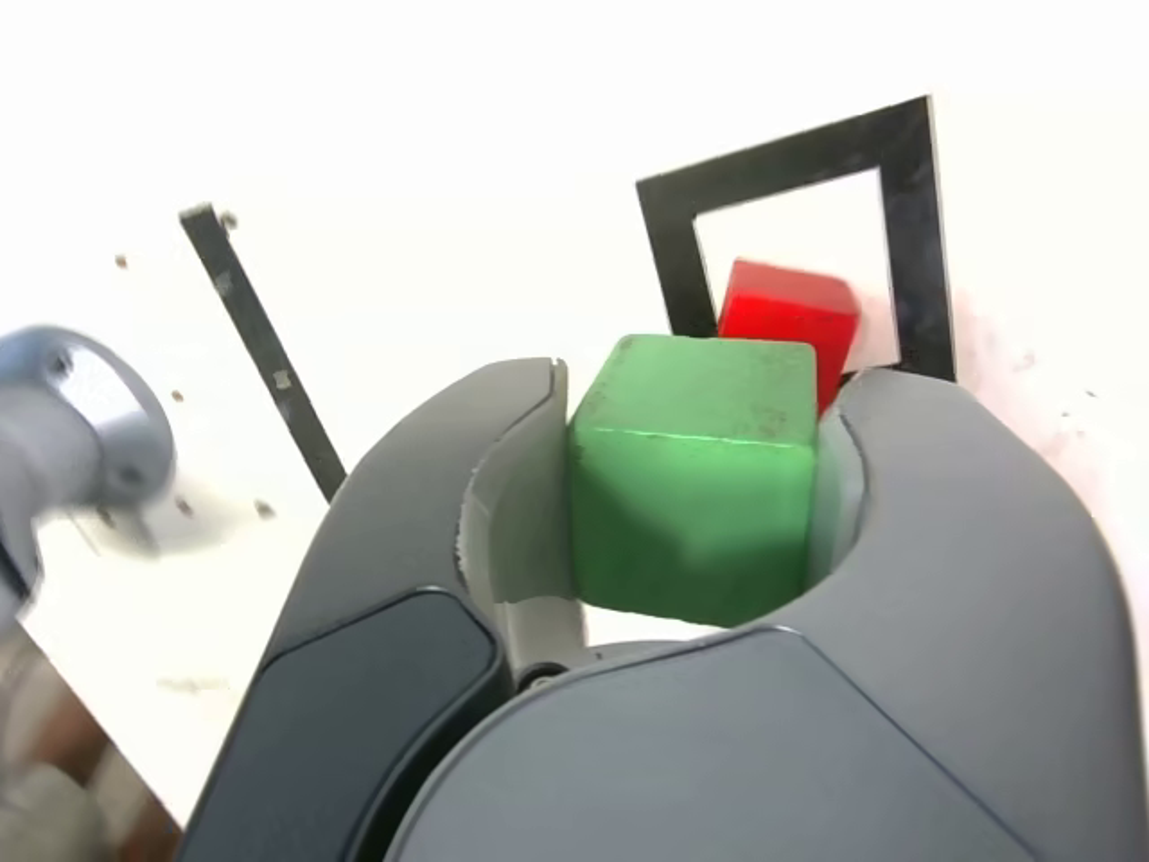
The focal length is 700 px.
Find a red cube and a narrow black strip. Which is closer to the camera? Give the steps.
Red cube: pixel (776, 304), depth ≈ 21.8 cm
Narrow black strip: pixel (205, 232), depth ≈ 29.7 cm
Comparison: 21.8 < 29.7
Closer to the camera: red cube
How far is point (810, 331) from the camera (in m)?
0.22
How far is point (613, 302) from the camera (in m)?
0.27
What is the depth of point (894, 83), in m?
0.22
